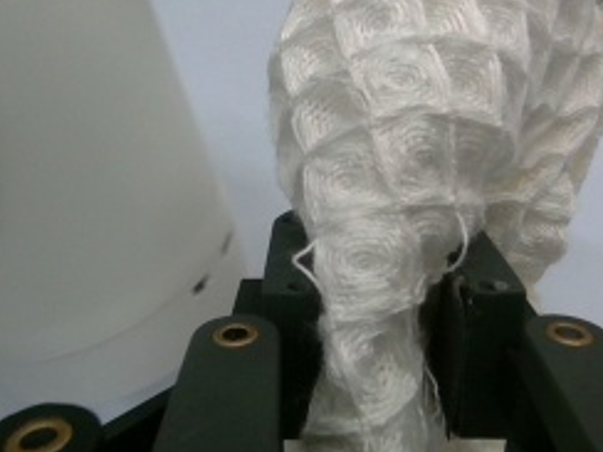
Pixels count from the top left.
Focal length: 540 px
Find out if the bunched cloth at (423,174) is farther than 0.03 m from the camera yes
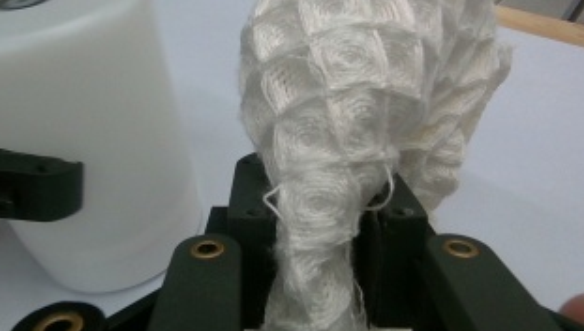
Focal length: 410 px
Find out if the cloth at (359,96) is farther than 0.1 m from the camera no
